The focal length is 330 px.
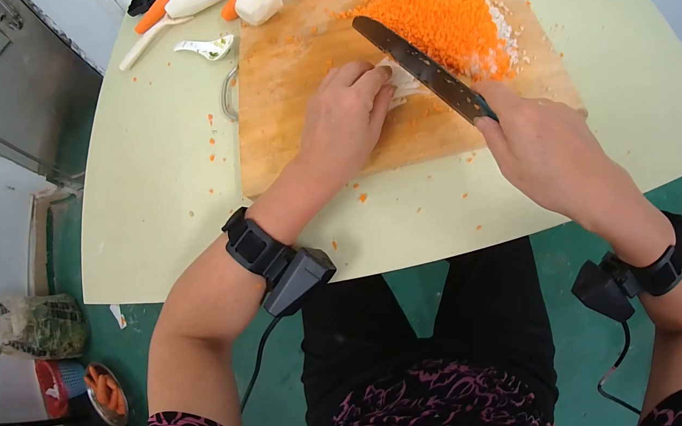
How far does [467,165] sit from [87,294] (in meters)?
0.52

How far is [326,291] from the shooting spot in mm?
531

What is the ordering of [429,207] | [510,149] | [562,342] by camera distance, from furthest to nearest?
[562,342] > [429,207] > [510,149]

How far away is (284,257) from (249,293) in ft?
0.15

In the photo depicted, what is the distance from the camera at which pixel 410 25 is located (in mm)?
317

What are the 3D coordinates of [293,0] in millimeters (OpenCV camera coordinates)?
(-70, -280, 378)

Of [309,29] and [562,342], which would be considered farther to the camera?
[562,342]

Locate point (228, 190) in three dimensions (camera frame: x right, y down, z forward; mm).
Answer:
(-125, -22, 354)

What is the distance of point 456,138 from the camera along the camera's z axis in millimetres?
300

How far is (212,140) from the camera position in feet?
1.22

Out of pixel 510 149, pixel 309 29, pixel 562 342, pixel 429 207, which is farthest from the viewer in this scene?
pixel 562 342

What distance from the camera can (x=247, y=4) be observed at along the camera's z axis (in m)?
0.34

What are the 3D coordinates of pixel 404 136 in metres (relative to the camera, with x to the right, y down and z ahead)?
(0.061, -0.073, 0.310)

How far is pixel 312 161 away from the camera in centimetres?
27.8

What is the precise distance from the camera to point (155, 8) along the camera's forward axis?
1.404ft

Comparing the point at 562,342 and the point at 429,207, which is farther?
the point at 562,342

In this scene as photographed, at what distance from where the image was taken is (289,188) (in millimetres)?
279

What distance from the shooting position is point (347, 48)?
1.126 feet

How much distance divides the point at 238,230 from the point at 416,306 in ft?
2.60

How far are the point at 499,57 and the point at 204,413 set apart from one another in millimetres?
436

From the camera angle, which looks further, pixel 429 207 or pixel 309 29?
pixel 309 29

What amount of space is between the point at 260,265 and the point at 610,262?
0.958ft

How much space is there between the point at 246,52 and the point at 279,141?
0.465 feet
